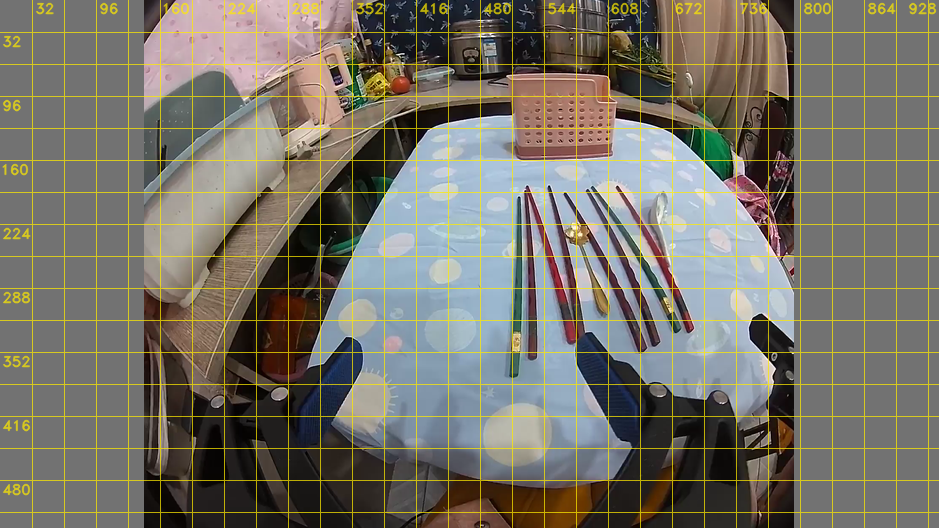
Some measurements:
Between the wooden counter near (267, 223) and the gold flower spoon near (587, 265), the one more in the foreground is the gold flower spoon.
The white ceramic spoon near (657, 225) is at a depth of 10.3 inches.
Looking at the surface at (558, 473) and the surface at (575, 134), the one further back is the surface at (575, 134).
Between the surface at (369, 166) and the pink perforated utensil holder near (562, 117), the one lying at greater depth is the surface at (369, 166).
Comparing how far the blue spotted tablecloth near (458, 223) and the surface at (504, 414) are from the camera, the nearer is the surface at (504, 414).
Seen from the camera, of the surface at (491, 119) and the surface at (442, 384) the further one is the surface at (491, 119).
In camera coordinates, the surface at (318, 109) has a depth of 21.6 inches.
